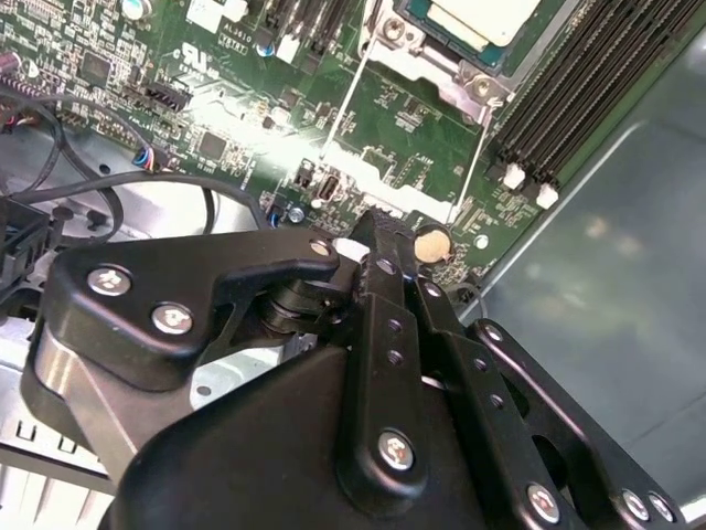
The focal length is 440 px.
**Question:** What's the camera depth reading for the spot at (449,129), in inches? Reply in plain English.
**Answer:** It's 8.1 inches away.

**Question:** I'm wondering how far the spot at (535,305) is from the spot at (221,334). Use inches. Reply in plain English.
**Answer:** Best guess: 6.3 inches.

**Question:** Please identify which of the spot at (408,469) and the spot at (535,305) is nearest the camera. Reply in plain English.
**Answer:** The closer one is the spot at (408,469).

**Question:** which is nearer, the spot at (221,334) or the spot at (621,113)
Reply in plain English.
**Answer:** Should be the spot at (221,334).

